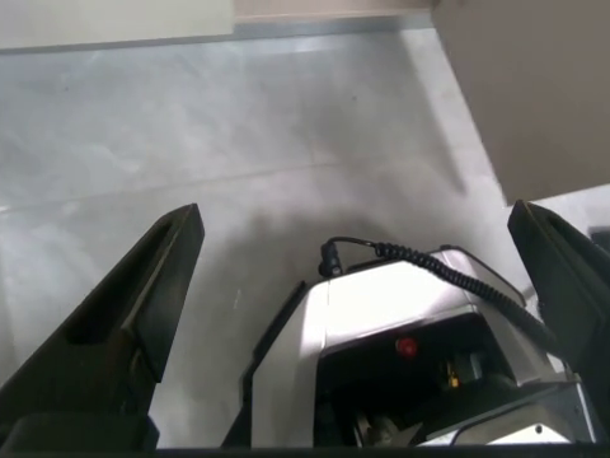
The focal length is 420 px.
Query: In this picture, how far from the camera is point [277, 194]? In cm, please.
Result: 80.3 cm from the camera.
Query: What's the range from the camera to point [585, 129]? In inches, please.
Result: 22.3 in.
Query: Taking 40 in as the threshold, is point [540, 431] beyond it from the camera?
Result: nope
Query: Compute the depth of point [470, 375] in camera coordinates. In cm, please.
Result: The depth is 59.6 cm.
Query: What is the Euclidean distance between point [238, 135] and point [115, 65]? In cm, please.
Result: 24.7 cm
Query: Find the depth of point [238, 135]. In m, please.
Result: Somewhere near 0.793 m.
